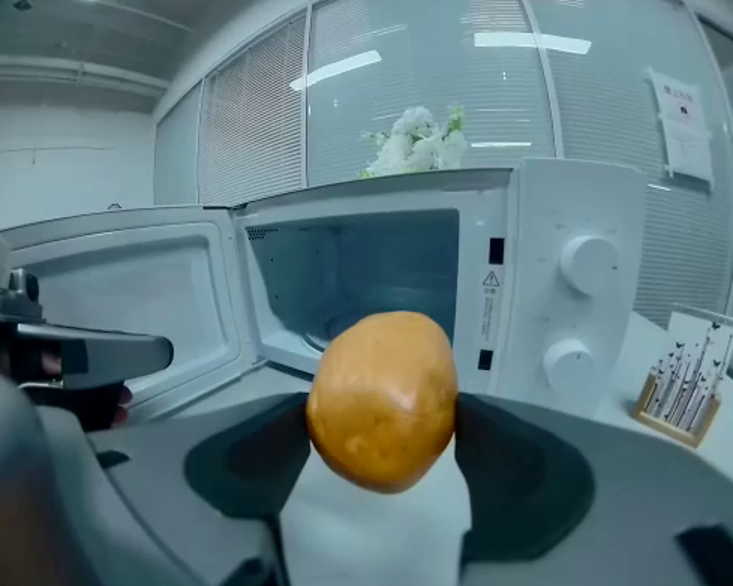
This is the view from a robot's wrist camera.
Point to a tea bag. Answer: not in view
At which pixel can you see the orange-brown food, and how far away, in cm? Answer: [382, 400], 7.2 cm
